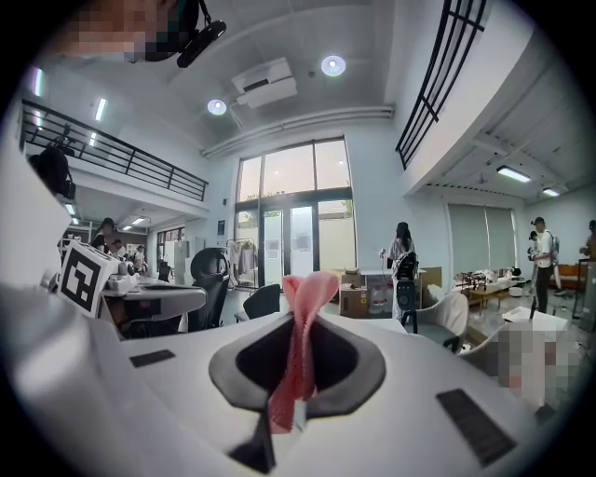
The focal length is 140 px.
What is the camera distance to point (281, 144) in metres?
3.928

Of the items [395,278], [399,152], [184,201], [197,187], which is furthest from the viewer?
[197,187]

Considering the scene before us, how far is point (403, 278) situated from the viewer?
5.703ft

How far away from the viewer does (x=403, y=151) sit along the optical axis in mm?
2593

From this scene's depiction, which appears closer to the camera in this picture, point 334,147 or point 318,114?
point 318,114

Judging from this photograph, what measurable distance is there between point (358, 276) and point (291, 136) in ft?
13.823

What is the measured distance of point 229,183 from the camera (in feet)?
13.239

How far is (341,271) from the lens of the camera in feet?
10.889

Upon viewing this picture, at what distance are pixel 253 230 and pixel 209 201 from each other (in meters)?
2.023

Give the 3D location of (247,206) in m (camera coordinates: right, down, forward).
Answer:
(-1.645, -1.121, 4.101)

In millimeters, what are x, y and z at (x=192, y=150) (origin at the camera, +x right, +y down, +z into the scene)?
(-3694, -3151, 3573)

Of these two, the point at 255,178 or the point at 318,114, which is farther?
the point at 255,178

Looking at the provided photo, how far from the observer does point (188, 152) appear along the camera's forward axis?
345.1 cm

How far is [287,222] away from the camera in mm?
3788

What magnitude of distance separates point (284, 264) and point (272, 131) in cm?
393.5

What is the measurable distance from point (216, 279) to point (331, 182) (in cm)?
367.6

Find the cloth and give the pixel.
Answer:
(312, 289)

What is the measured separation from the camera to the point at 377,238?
2.917 metres
